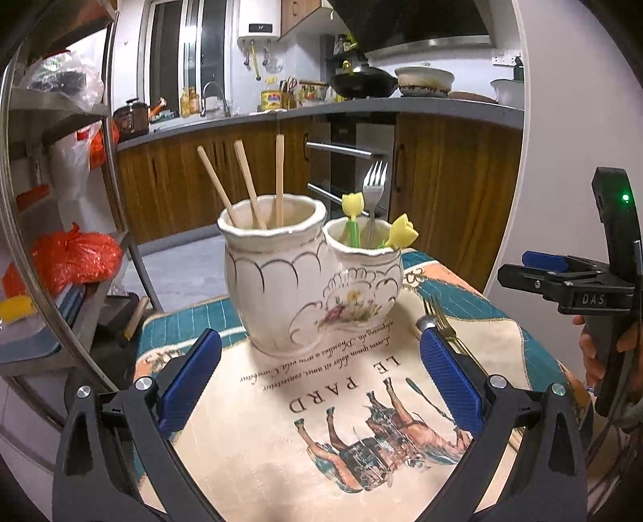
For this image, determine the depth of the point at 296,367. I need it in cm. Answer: 21.3 cm
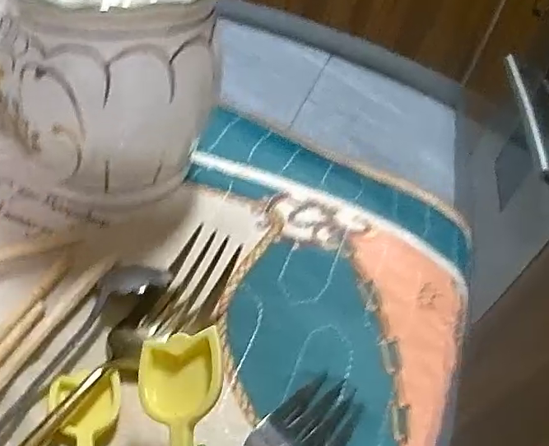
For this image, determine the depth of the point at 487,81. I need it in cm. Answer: 125.8 cm
